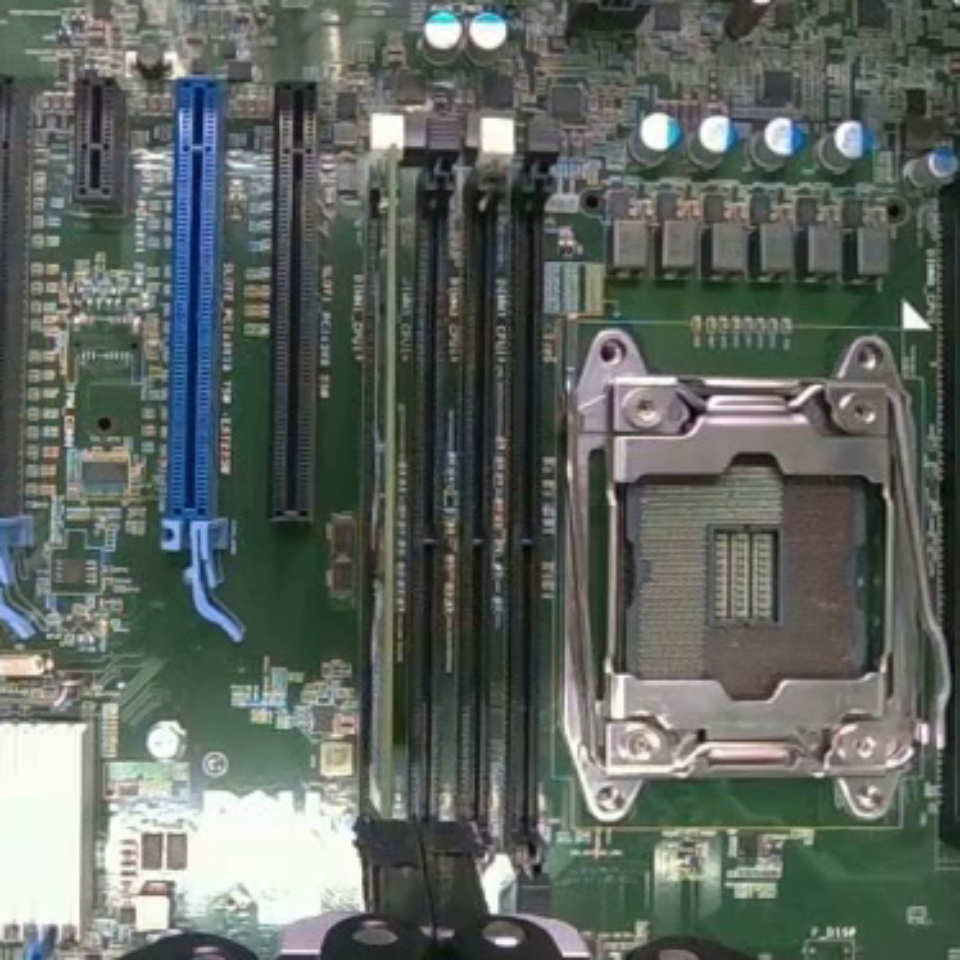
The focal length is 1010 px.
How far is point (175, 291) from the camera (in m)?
0.209
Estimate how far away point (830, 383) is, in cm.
21.5
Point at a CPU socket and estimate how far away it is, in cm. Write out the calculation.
Position in the image: (750, 627)
Opposite edges: (754, 381), (754, 776)
Span in pixels = 776 - 381 = 395 px
Actual span: about 8.3 cm
Depth = focal length * actual span / span in pixels = 1010 * 8.3 / 395 = 21.2 cm
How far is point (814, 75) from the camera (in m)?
0.220
